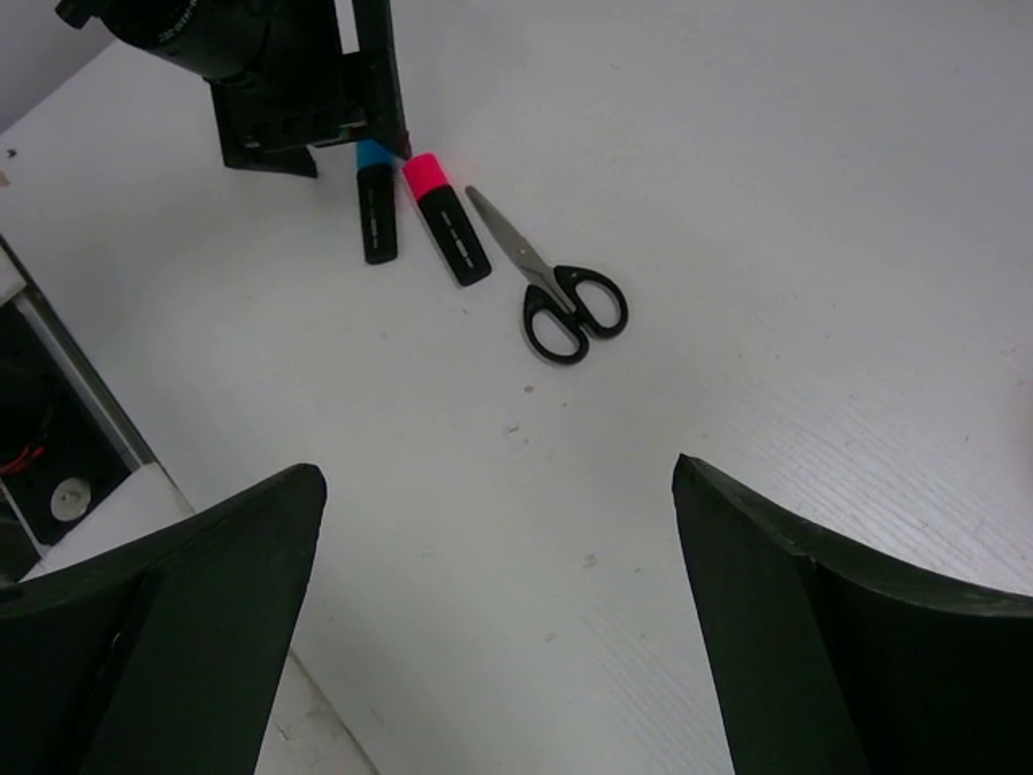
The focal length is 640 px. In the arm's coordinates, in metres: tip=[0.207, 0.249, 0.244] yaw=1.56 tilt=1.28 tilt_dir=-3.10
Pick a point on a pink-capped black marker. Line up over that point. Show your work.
Pink-capped black marker: pixel (443, 210)
Spot straight below the gripper: (585, 579)
Offset right in the picture ~ -0.082 m
Offset up in the picture ~ 0.238 m
Picture right, in the arm's axes = (cos(yaw), sin(yaw)) = (cos(1.56), sin(1.56)) = (0.011, 1.000)
Picture up, in the arm's axes = (-sin(yaw), cos(yaw)) = (-1.000, 0.011)
Move = offset right * picture right + offset up * picture up = -0.082 * (0.011, 1.000) + 0.238 * (-1.000, 0.011) = (-0.239, -0.079) m
Target = tip + move = (0.207, 0.249) + (-0.239, -0.079) = (-0.032, 0.170) m
Distance to move = sqrt((-0.239)**2 + (-0.079)**2) = 0.252 m
Lined up before the move (within 0.02 m)? 0.252 >= 0.02, so no
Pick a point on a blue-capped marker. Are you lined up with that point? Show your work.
Blue-capped marker: pixel (375, 162)
Spot straight below the gripper: (585, 579)
Offset right in the picture ~ -0.131 m
Offset up in the picture ~ 0.283 m
Picture right, in the arm's axes = (cos(yaw), sin(yaw)) = (cos(1.56), sin(1.56)) = (0.011, 1.000)
Picture up, in the arm's axes = (-sin(yaw), cos(yaw)) = (-1.000, 0.011)
Move = offset right * picture right + offset up * picture up = -0.131 * (0.011, 1.000) + 0.283 * (-1.000, 0.011) = (-0.284, -0.128) m
Target = tip + move = (0.207, 0.249) + (-0.284, -0.128) = (-0.077, 0.121) m
Distance to move = sqrt((-0.284)**2 + (-0.128)**2) = 0.312 m
Lined up (within 0.02 m)? 0.312 >= 0.02, so no
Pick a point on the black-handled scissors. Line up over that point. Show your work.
Black-handled scissors: pixel (554, 297)
Spot straight below the gripper: (585, 579)
Offset right in the picture ~ -0.010 m
Offset up in the picture ~ 0.171 m
Picture right, in the arm's axes = (cos(yaw), sin(yaw)) = (cos(1.56), sin(1.56)) = (0.011, 1.000)
Picture up, in the arm's axes = (-sin(yaw), cos(yaw)) = (-1.000, 0.011)
Move = offset right * picture right + offset up * picture up = -0.010 * (0.011, 1.000) + 0.171 * (-1.000, 0.011) = (-0.171, -0.008) m
Target = tip + move = (0.207, 0.249) + (-0.171, -0.008) = (0.036, 0.241) m
Distance to move = sqrt((-0.171)**2 + (-0.008)**2) = 0.171 m
Lined up before the move (within 0.02 m)? 0.171 >= 0.02, so no
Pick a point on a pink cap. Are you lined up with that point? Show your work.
Pink cap: pixel (425, 173)
Spot straight below the gripper: (585, 579)
Offset right in the picture ~ -0.094 m
Offset up in the picture ~ 0.269 m
Picture right, in the arm's axes = (cos(yaw), sin(yaw)) = (cos(1.56), sin(1.56)) = (0.011, 1.000)
Picture up, in the arm's axes = (-sin(yaw), cos(yaw)) = (-1.000, 0.011)
Move = offset right * picture right + offset up * picture up = -0.094 * (0.011, 1.000) + 0.269 * (-1.000, 0.011) = (-0.270, -0.091) m
Target = tip + move = (0.207, 0.249) + (-0.270, -0.091) = (-0.063, 0.158) m
Distance to move = sqrt((-0.270)**2 + (-0.091)**2) = 0.285 m
Lined up (within 0.02 m)? 0.285 >= 0.02, so no
